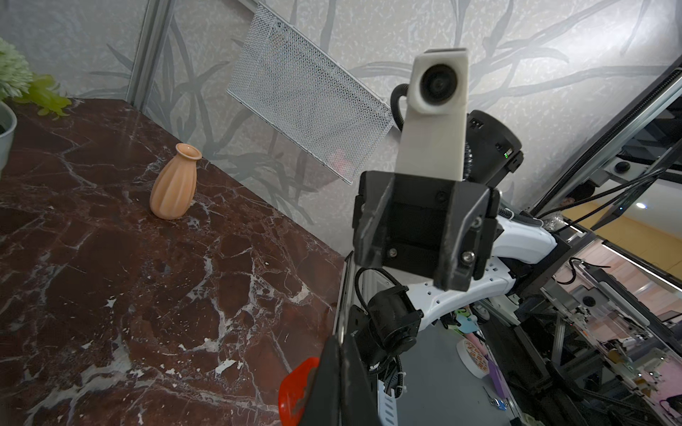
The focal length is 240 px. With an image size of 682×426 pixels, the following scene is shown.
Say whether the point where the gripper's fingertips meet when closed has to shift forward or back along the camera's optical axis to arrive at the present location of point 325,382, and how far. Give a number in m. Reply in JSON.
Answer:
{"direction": "back", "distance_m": 0.025}

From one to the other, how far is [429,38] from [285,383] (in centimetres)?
66.3

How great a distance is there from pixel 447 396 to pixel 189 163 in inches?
26.72

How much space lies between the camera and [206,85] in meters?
0.638

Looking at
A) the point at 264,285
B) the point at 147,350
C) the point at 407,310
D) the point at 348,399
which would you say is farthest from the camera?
the point at 264,285

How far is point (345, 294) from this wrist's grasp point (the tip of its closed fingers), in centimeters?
50.4

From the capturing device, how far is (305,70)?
56.9 centimetres

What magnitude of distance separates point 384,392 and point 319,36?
2.374 feet

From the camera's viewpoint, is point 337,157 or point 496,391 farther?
point 496,391

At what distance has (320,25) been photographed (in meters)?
0.561

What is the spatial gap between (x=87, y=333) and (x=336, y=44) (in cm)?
64.6

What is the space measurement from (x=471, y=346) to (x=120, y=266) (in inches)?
33.72

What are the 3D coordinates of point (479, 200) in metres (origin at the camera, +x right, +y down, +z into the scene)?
(0.081, -0.006, 0.139)

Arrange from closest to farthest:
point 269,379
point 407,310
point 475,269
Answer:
point 475,269 → point 269,379 → point 407,310

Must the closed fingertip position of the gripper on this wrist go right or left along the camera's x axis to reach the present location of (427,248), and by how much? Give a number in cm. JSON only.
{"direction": "right", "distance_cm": 6.4}

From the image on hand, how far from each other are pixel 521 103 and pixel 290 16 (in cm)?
57.8

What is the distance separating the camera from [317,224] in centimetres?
74.1

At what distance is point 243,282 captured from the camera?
433mm

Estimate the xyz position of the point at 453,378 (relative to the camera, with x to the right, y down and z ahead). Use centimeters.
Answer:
(28.0, 38.2, 58.8)

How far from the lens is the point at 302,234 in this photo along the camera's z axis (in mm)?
658

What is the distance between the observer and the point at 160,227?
41.2 cm

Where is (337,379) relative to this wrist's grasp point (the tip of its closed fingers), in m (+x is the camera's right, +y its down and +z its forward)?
(0.000, -0.004, -0.023)

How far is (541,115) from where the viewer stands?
0.569 meters

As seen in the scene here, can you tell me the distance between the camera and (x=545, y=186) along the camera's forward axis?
62.1 centimetres

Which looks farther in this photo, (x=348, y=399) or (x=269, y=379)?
(x=269, y=379)

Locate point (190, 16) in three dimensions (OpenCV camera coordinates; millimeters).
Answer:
(-365, -447, 585)
